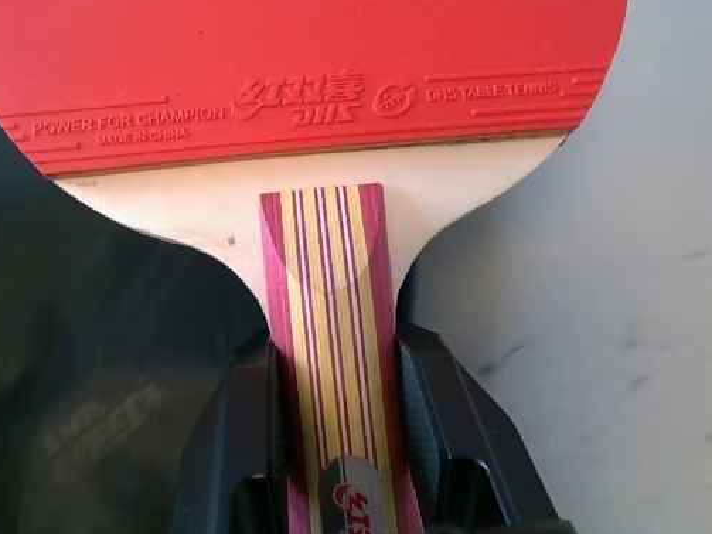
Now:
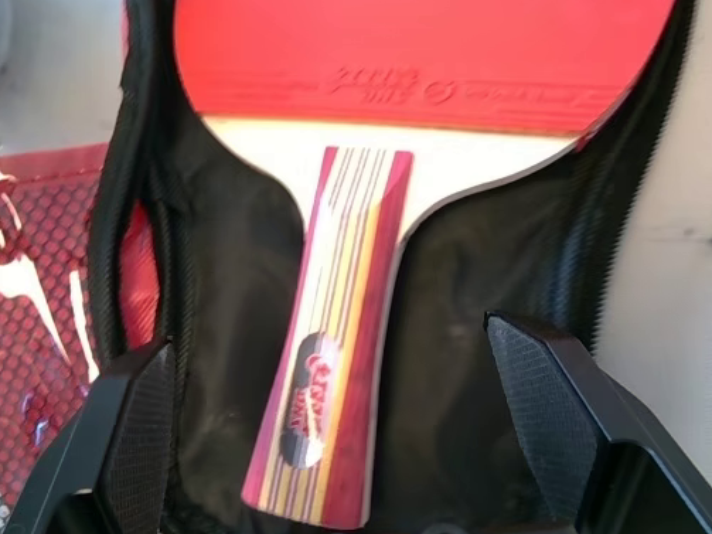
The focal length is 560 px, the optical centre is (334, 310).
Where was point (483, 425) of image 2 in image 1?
out of view
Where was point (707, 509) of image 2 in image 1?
on the gripper
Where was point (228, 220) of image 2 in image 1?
[22, 468]
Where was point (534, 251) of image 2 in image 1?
hidden
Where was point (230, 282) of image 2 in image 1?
out of view
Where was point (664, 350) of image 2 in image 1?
hidden
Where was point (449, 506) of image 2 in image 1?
out of view
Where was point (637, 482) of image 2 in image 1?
on the gripper
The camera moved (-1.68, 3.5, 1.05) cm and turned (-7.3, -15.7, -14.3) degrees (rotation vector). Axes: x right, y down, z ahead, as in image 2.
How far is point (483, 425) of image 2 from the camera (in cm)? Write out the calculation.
Same point in image 1: out of view, so can't triangulate
Depth ≈ 15.9 cm
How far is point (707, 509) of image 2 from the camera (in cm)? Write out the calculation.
Same point in image 1: it moves with the camera, so can't triangulate
Depth ≈ 6.7 cm
